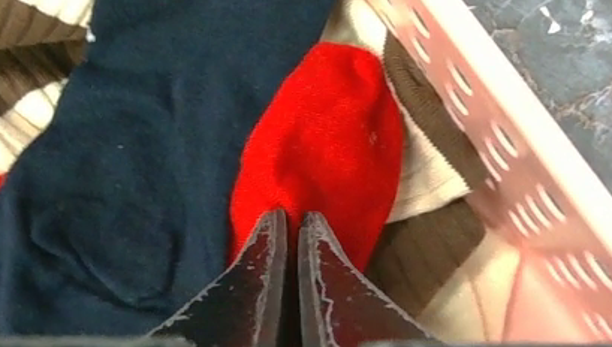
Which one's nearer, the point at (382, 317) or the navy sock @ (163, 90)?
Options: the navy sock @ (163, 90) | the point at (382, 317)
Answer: the point at (382, 317)
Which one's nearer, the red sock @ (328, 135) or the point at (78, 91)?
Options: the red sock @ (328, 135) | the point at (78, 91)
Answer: the red sock @ (328, 135)
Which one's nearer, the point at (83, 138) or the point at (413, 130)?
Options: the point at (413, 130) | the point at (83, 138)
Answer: the point at (413, 130)
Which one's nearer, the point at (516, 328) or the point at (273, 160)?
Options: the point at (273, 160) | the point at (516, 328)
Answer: the point at (273, 160)
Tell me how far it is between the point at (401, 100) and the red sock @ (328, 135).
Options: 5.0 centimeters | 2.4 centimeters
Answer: 2.4 centimeters
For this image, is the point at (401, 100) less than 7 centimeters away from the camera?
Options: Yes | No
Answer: No
